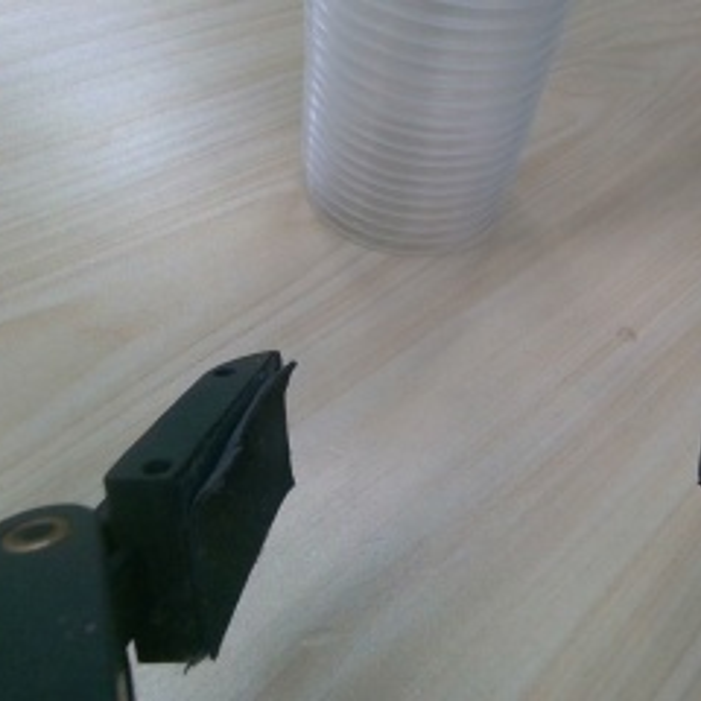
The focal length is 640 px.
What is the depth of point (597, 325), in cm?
20.2
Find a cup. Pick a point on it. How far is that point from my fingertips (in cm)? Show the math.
Where the fingertips would meet: at (489, 393), depth ≈ 11.4 cm
Cup: at (424, 65), depth ≈ 15.3 cm
Ahead = object depth - fingertip depth = 15.3 - 11.4 = 3.9 cm
Right of the fingertips ≈ -1.2 cm
Down from the fingertips ≈ -7.7 cm
Distance = √(ahead² + right² + down²) = √(3.9² + (-1.2)² + (-7.7)²) = 8.7 cm
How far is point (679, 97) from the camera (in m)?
0.291
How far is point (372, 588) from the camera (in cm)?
14.5
